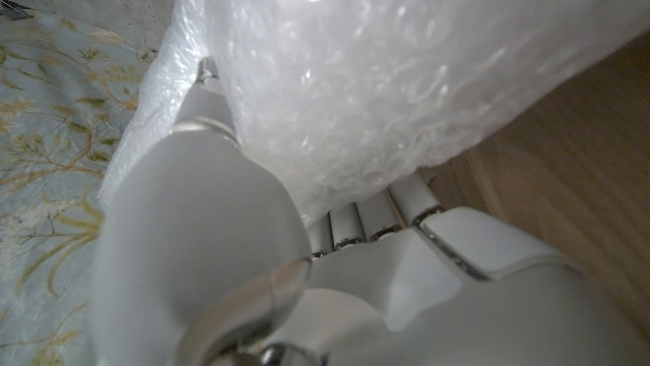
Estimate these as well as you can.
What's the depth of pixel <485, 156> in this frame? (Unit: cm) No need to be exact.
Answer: ~18 centimetres
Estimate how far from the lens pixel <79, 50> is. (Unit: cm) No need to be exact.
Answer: ~58 centimetres
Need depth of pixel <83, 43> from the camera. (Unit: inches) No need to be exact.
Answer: ~24 inches
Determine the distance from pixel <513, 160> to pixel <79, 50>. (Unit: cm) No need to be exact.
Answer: ~92 centimetres
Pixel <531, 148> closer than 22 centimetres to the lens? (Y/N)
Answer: Y
